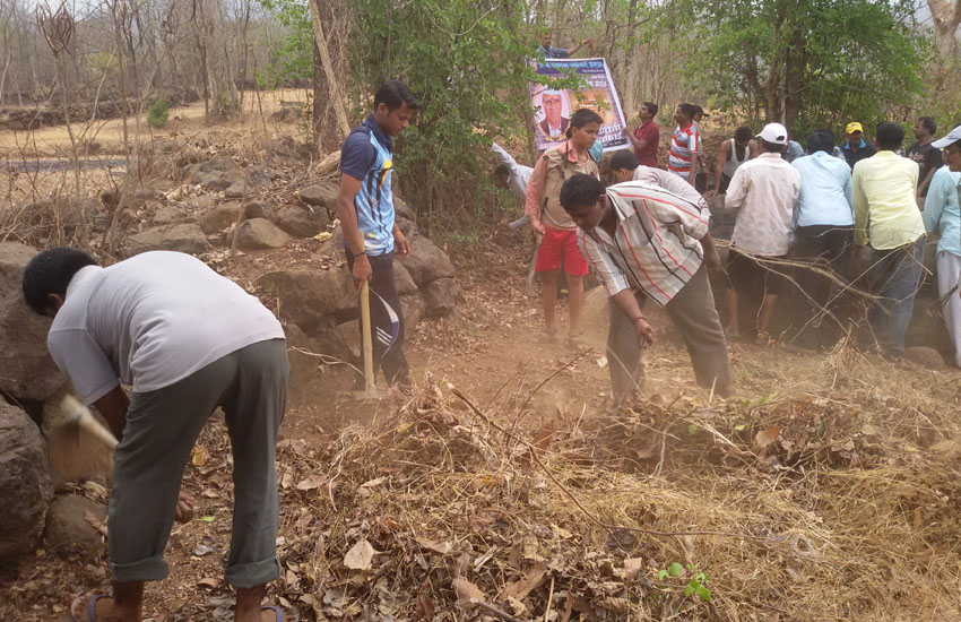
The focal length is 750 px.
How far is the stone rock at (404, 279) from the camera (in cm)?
635.5
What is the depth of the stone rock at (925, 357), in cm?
640.6
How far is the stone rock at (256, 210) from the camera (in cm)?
644.5
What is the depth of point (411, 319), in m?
6.396
